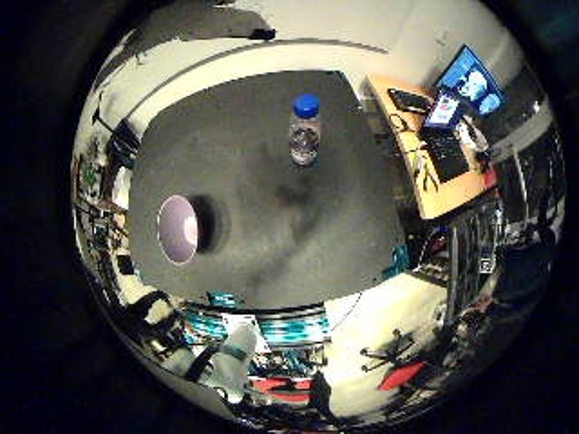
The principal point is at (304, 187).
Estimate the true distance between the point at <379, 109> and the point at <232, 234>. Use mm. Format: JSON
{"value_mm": 1105}
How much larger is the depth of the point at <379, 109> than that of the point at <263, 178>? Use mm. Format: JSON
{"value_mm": 506}
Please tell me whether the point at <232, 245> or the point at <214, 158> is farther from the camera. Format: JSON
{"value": "point at <214, 158>"}
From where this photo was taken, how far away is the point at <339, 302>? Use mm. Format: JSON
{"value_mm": 490}
